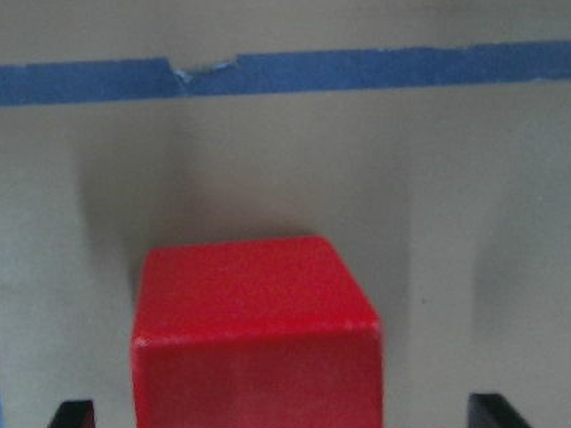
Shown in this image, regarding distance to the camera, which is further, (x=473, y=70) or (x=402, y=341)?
(x=402, y=341)

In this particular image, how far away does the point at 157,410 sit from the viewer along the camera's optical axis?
0.119 meters

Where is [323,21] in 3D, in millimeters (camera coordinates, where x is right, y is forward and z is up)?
(9, 151, 46)

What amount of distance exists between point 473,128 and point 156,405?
10.3 centimetres

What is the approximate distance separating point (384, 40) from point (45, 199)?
93mm

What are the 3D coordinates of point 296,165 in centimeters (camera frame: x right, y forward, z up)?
(0.3, 16.1, 1.2)

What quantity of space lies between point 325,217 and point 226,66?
47mm

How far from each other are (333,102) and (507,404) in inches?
3.11

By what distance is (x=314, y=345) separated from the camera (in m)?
0.121

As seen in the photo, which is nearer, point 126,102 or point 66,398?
point 126,102

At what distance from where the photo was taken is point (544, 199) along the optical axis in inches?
6.84

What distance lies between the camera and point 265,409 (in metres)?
0.122

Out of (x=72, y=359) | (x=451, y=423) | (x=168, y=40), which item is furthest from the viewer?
(x=451, y=423)

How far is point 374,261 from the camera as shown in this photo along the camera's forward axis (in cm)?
17.2

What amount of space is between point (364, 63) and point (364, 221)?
0.135 ft

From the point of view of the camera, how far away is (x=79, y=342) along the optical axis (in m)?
0.166

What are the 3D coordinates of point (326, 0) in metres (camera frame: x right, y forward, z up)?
(0.010, 0.149, 0.051)

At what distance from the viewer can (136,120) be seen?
151 mm

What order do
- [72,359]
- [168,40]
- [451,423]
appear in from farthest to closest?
[451,423] > [72,359] > [168,40]

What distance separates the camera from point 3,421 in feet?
0.558

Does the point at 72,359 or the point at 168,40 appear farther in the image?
the point at 72,359

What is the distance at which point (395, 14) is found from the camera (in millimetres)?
153

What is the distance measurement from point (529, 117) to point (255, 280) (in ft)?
0.273
